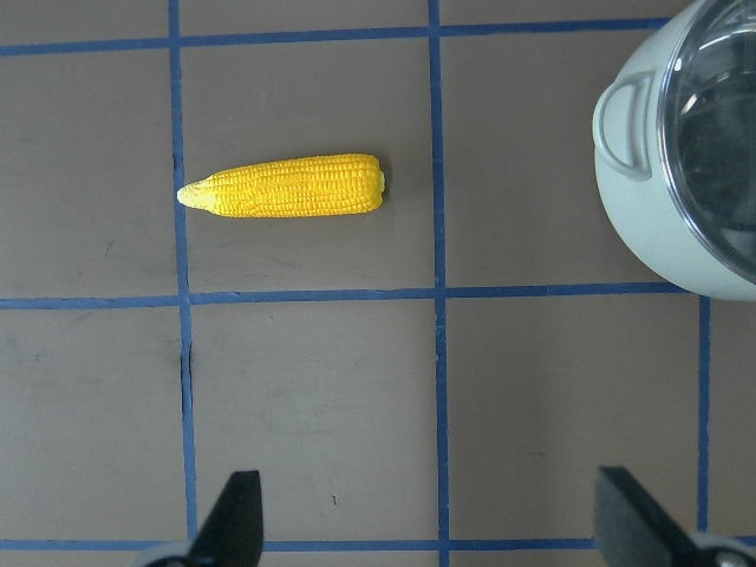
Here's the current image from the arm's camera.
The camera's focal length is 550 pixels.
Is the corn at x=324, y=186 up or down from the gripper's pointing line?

For pointing at the corn at x=324, y=186, the required vertical shift in the gripper frame is up.

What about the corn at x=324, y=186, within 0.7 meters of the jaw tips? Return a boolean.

True

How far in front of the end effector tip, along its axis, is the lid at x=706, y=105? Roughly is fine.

The lid at x=706, y=105: 0.30 meters.

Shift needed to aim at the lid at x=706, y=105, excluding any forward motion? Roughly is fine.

You'd go 0.25 meters to the right and 0.17 meters up.

